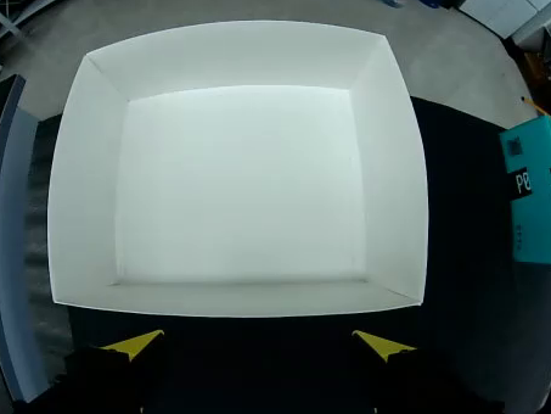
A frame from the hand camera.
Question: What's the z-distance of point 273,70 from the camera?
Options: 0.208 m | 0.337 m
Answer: 0.337 m

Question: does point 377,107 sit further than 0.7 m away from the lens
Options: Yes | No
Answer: No

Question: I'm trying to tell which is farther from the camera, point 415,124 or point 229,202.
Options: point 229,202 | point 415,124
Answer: point 229,202

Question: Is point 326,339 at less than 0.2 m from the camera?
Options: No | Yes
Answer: No

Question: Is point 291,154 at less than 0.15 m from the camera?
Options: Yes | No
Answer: No

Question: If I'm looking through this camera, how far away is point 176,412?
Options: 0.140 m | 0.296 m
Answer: 0.296 m

